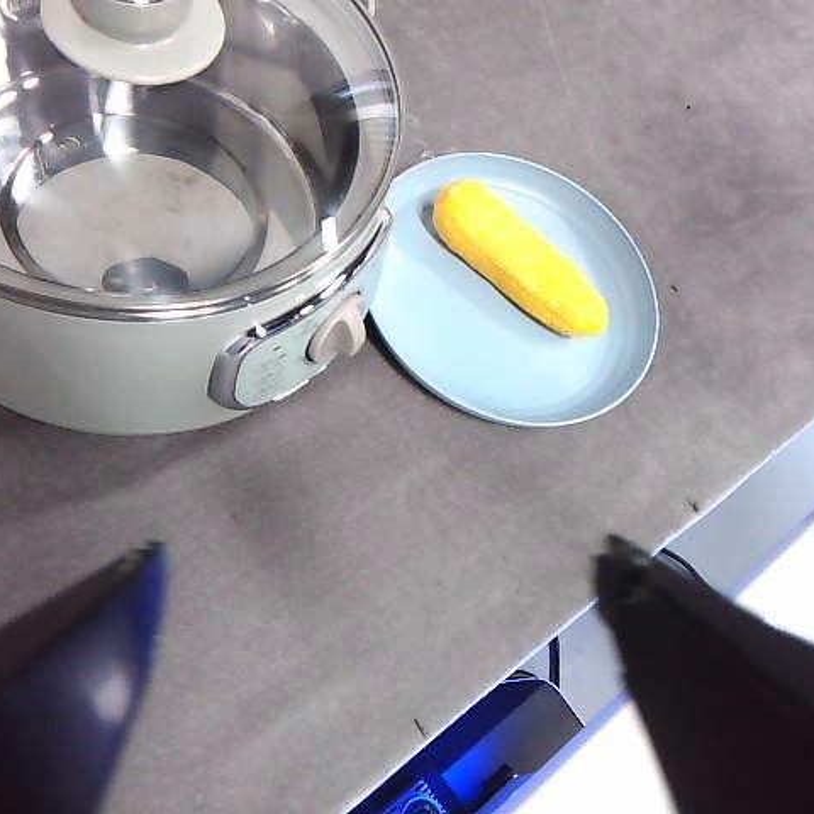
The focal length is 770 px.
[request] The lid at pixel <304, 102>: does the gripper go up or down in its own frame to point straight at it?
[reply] Up
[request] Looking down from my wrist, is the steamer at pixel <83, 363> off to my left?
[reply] Yep
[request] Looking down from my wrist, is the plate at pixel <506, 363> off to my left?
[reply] Nope
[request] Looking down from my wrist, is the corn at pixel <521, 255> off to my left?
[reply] Nope
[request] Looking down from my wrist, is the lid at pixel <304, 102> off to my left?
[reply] Yep
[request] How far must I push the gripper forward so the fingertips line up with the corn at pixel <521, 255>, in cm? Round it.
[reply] About 37 cm
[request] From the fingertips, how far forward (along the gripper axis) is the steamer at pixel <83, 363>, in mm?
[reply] About 191 mm
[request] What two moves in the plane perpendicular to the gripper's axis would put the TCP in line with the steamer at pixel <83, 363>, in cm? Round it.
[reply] Left by 12 cm, down by 2 cm
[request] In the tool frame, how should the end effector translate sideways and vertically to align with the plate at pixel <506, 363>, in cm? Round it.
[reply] Right by 8 cm, down by 7 cm
